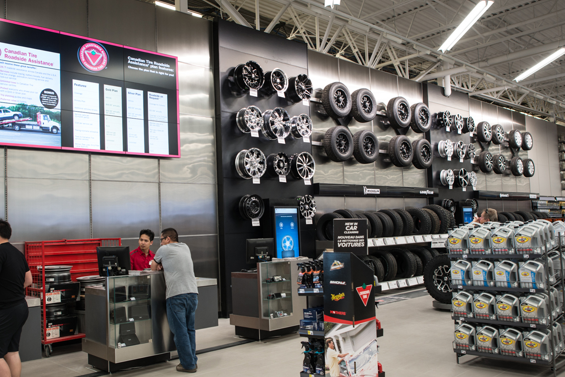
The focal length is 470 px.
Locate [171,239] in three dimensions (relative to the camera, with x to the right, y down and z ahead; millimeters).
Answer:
(-1216, 559, 5033)

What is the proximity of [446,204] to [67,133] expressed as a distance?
32.0 ft

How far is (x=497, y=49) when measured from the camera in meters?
14.4

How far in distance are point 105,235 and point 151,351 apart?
7.33 ft

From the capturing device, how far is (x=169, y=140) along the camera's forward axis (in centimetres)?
733

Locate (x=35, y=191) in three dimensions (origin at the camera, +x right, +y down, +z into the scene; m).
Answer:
(-3.23, 0.05, 5.96)

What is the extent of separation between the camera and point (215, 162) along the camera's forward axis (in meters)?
7.94

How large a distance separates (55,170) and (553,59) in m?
10.9

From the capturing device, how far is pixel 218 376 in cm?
456

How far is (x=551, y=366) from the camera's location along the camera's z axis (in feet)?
14.4

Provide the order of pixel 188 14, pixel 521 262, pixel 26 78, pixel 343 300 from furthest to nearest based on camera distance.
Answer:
pixel 188 14 → pixel 26 78 → pixel 521 262 → pixel 343 300

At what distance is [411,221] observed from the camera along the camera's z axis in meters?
10.4

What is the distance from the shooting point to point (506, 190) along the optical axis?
15731mm

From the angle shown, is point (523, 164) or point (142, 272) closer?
point (142, 272)

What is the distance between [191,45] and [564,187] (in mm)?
17195

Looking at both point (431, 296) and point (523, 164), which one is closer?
point (431, 296)

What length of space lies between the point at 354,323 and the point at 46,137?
4.86m

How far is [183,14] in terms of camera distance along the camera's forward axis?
7830 millimetres

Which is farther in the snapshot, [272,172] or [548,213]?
[548,213]

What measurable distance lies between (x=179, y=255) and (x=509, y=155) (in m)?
14.3

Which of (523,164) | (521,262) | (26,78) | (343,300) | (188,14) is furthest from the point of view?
(523,164)

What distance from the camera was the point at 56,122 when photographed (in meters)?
6.18

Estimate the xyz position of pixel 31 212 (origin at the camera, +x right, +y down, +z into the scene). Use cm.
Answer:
(-326, 31, 590)
